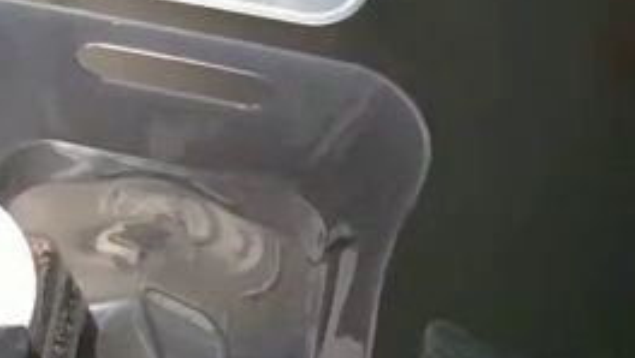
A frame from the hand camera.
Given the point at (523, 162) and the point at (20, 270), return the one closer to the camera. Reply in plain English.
The point at (20, 270), I think.

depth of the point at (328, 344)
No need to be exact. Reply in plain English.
Maybe 28 cm.

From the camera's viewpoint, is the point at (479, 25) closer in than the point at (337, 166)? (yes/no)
No.

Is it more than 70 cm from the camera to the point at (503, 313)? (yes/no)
No.

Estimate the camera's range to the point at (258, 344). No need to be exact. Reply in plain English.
Around 27 cm.

